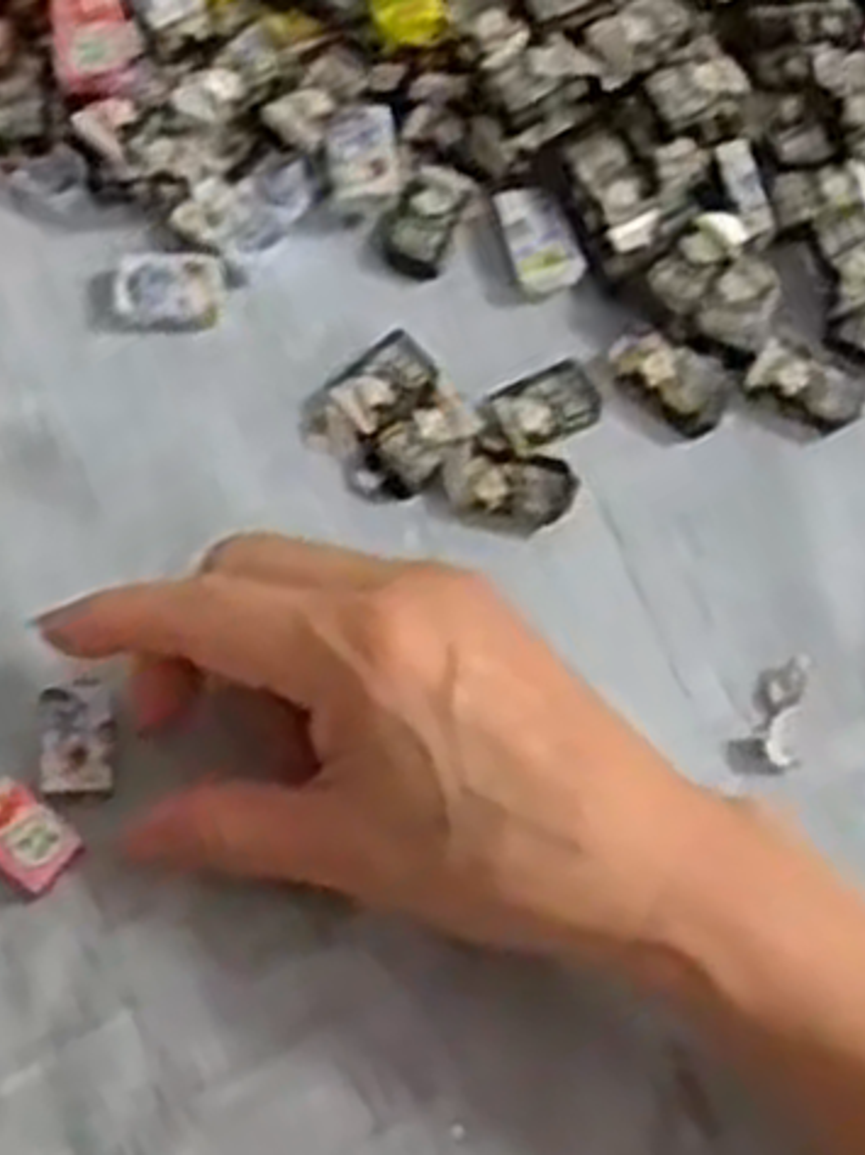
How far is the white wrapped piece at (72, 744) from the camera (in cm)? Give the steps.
Edges: (76, 679), (76, 796)
Real size ~ 2.7 cm
Size in pixels = 796 - 679 = 117 px
Focal length ~ 1920 px
Distance = focal length * real size / size in pixels = 1920 * 2.7 / 117 = 44.3 cm
